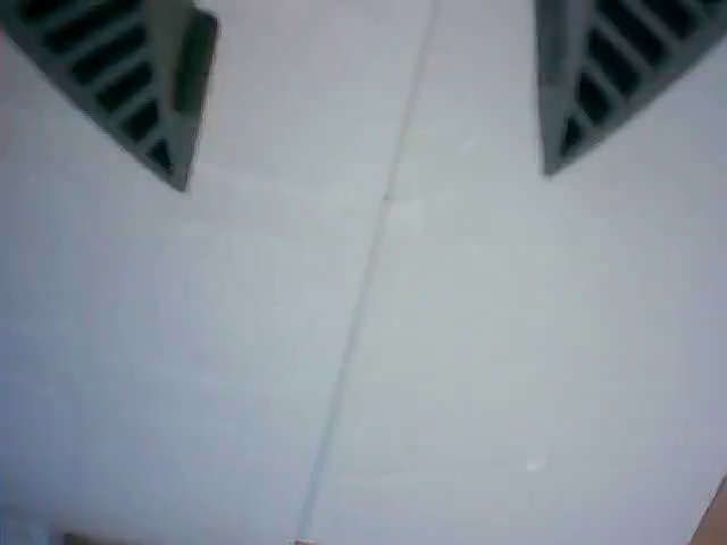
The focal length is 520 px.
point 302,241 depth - 0.26 meters
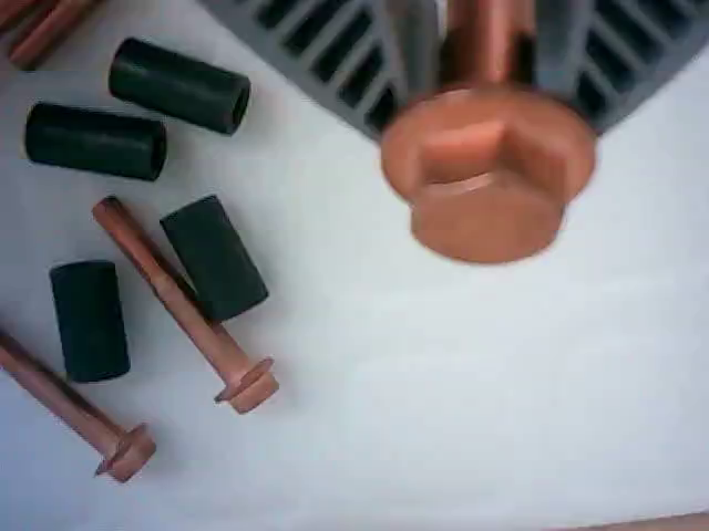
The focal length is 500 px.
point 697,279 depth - 0.26 meters
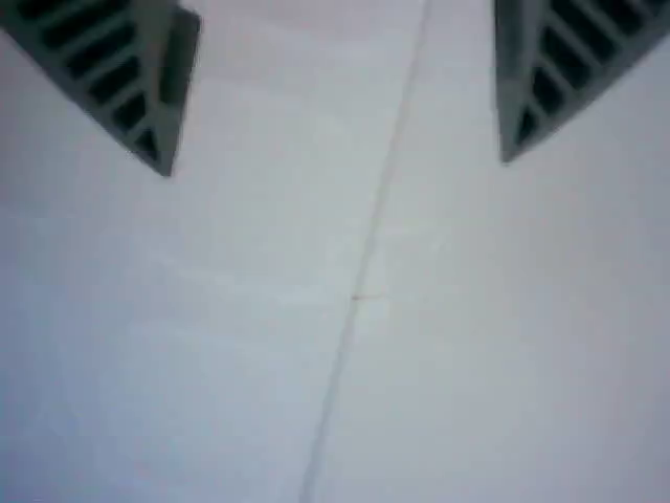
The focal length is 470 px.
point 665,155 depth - 0.30 meters
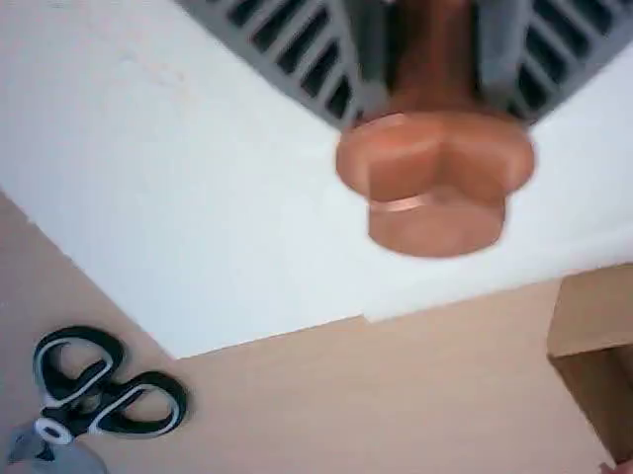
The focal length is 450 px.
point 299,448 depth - 0.25 meters
